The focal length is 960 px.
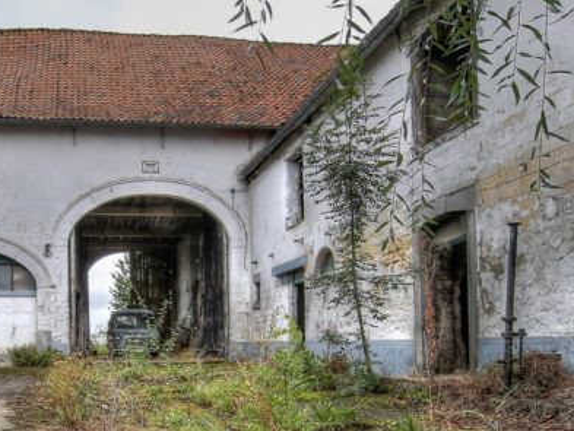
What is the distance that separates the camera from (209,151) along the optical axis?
72.1ft

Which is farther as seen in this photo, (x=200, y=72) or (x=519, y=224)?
(x=200, y=72)

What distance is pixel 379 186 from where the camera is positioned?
35.7 feet

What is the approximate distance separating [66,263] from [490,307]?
13.2 metres

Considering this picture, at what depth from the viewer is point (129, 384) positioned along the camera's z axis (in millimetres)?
7774

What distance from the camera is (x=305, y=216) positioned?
17404 millimetres

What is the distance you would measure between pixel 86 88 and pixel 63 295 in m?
4.82

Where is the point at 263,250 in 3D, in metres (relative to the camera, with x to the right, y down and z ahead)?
(-0.50, 0.76, 20.87)

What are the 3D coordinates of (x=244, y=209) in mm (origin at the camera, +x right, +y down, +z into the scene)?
(-966, -134, 22092)

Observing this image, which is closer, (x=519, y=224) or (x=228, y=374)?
(x=228, y=374)

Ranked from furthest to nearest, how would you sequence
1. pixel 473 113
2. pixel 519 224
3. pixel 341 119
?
pixel 341 119, pixel 519 224, pixel 473 113

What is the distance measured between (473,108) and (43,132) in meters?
19.5

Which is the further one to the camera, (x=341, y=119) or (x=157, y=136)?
(x=157, y=136)

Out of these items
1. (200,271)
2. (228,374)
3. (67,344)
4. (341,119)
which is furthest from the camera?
(200,271)

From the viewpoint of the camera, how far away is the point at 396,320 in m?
12.4

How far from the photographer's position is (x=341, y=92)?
91.2 inches

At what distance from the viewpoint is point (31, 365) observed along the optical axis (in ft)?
65.5

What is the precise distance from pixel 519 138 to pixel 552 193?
101 cm

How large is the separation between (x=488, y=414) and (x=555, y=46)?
3661 mm

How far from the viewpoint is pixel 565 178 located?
8.52 meters

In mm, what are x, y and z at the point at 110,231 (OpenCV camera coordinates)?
(-5339, 489, 29365)

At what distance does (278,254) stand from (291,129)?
3.08 metres

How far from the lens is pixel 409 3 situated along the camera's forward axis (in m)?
2.31
